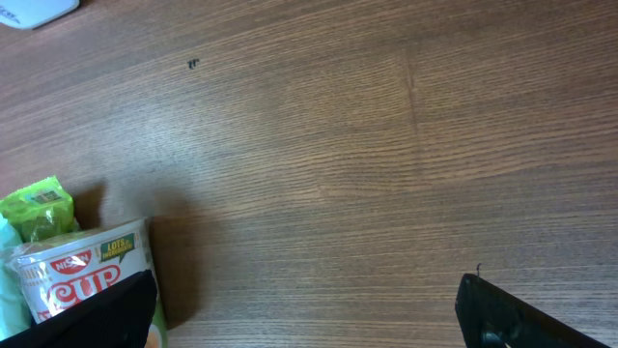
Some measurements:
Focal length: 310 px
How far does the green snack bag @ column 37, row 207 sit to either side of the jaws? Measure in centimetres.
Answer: 23 left
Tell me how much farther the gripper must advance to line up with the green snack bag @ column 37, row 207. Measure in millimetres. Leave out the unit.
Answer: 153
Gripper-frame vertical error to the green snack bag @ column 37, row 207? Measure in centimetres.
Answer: 6 down
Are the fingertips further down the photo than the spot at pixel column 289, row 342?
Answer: no
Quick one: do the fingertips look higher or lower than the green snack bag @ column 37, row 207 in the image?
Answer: lower
